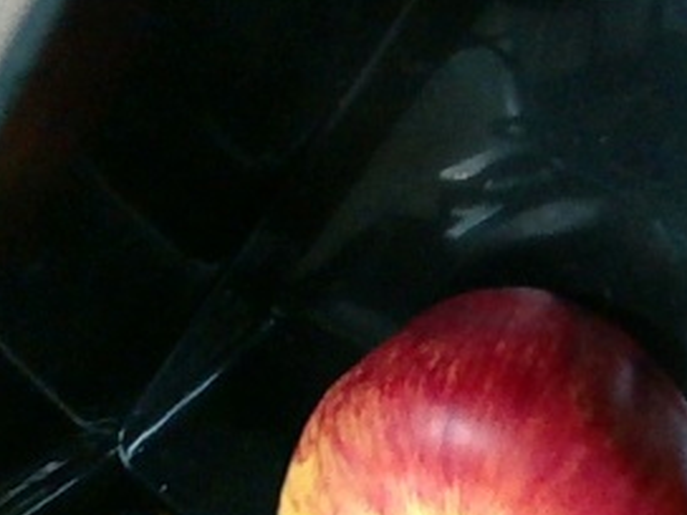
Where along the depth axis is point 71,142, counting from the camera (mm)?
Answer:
129 millimetres
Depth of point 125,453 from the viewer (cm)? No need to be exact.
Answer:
24 centimetres
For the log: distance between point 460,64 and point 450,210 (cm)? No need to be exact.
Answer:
3 centimetres
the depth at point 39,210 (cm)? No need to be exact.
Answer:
14 centimetres
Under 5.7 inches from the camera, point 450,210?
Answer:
Nope
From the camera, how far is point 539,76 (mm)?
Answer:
186 millimetres
